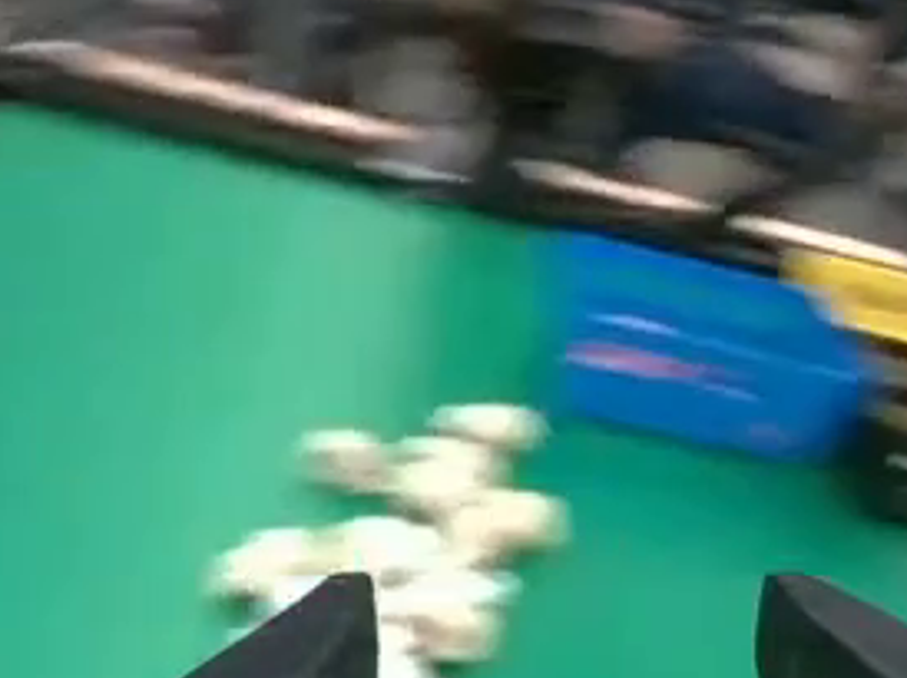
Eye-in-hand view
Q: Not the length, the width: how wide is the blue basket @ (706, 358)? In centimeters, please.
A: Approximately 14 centimetres.
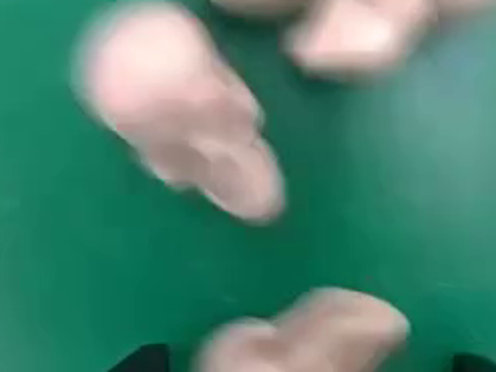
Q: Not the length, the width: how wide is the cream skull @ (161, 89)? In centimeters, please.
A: Approximately 2 centimetres.
